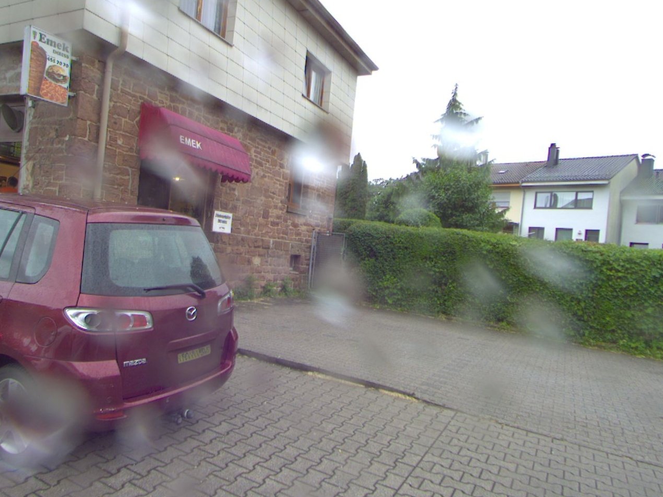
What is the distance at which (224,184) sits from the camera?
34.4 ft

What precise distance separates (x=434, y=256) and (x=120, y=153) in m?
7.66

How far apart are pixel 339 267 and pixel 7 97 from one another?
8.48 m

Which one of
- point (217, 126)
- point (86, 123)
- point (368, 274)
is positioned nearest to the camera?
point (86, 123)

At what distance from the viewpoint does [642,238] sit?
3988 cm

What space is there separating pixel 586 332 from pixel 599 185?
102ft

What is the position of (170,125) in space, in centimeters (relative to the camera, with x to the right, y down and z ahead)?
(-255, -187, 802)

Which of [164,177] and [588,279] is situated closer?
[164,177]

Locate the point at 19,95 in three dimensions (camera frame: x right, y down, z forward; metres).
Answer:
(-4.13, -1.95, 6.51)

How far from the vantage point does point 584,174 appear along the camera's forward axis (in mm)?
39522

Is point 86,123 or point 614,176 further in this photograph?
point 614,176

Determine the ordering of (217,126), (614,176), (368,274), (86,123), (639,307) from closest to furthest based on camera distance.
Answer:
1. (86,123)
2. (217,126)
3. (639,307)
4. (368,274)
5. (614,176)

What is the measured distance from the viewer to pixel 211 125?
999 centimetres

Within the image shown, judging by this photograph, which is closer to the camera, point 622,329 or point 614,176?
point 622,329

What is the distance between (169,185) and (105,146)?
6.12 feet

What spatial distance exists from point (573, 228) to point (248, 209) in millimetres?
34290

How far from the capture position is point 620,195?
131ft

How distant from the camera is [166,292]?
310 centimetres

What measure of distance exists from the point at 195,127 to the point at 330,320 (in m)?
4.21

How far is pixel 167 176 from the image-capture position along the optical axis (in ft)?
30.3

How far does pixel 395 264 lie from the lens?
1303 cm

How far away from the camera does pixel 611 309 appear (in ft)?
36.8

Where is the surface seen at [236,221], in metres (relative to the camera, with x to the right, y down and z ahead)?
(-2.05, -0.56, 11.02)
